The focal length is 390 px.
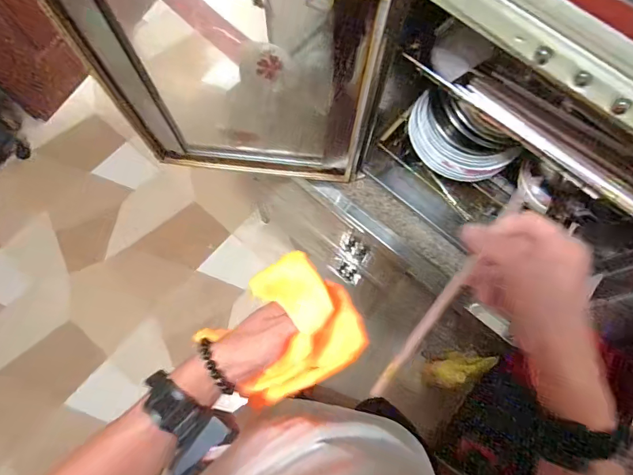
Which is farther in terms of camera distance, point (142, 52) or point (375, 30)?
point (142, 52)

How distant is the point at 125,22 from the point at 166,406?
6.507 ft

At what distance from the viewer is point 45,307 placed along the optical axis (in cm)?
144.6

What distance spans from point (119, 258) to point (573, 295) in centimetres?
155.2

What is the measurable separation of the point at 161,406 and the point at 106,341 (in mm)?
1342

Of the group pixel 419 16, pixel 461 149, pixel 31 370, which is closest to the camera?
pixel 419 16

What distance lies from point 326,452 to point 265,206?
3.854 ft

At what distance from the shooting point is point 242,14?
5.788ft

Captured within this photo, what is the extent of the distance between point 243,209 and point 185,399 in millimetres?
1207

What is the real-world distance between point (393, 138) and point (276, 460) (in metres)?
0.595

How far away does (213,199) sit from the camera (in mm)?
1541

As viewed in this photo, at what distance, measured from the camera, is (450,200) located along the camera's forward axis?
2.550 feet

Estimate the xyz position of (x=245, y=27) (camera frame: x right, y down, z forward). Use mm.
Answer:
(-322, -948, 1770)

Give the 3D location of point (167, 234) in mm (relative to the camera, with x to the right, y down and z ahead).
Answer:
(-585, -12, 1538)

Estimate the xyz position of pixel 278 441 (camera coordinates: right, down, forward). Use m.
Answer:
(-0.040, 0.212, 0.409)

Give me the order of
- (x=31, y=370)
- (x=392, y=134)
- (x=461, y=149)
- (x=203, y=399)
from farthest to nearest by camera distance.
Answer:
(x=31, y=370) → (x=392, y=134) → (x=461, y=149) → (x=203, y=399)

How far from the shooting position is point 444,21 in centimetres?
50.2

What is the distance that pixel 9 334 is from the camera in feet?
4.609

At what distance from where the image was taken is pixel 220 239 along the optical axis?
1.556 meters

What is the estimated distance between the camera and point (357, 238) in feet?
3.058

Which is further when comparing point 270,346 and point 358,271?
point 358,271

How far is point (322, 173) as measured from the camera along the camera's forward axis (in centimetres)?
83.4

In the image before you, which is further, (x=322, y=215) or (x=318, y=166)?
(x=322, y=215)
